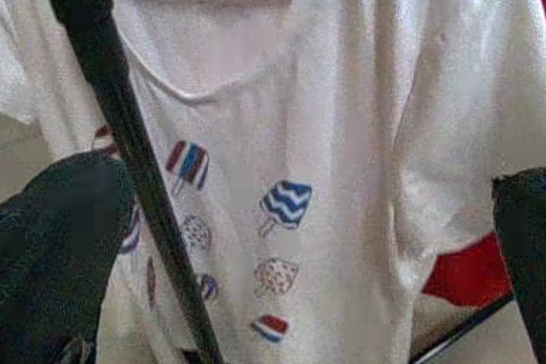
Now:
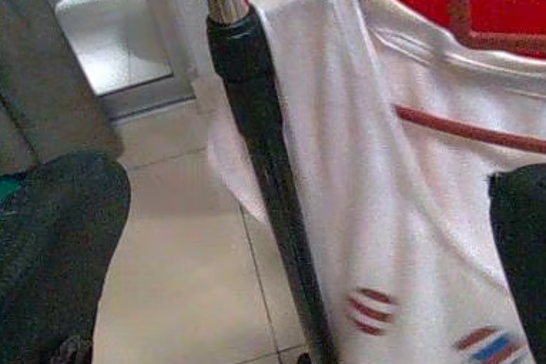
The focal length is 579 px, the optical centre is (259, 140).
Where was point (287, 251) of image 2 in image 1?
[147, 202]
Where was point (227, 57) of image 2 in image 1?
[68, 6]
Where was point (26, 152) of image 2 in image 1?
out of view
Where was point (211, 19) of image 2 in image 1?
out of view
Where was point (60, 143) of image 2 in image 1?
out of view
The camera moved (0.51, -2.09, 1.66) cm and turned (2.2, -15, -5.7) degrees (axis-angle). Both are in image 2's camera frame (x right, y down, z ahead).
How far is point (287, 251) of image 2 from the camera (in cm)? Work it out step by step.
Same point in image 1: (147, 202)
Lens distortion: small
Without the rotation = (147, 202) rotated by (-2.2, 15, 5.7) degrees = (293, 220)
Parallax in y = 220 - 251 = -31 px
Pixels from centre = 220 - 140 = 80 px
Depth = (focal length × move down - pixels from centre × move ahead) / parallax = (579 × (-2.09) - 80 × 1.66) / (-31) = (-1210.11 - 132.8) / (-31) = -1342.91 / (-31) = 43.3 cm
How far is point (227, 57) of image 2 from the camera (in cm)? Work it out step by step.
Same point in image 1: (68, 6)
Lens distortion: small
Without the rotation = (68, 6) rotated by (-2.2, 15, 5.7) degrees = (239, 25)
Parallax in y = 25 - 57 = -32 px
Pixels from centre = 25 - 140 = -115 px
Depth = (focal length × move down - pixels from centre × move ahead) / parallax = (579 × (-2.09) - (-115) × 1.66) / (-32) = (-1210.11 - (-190.9)) / (-32) = -1019.21 / (-32) = 31.9 cm
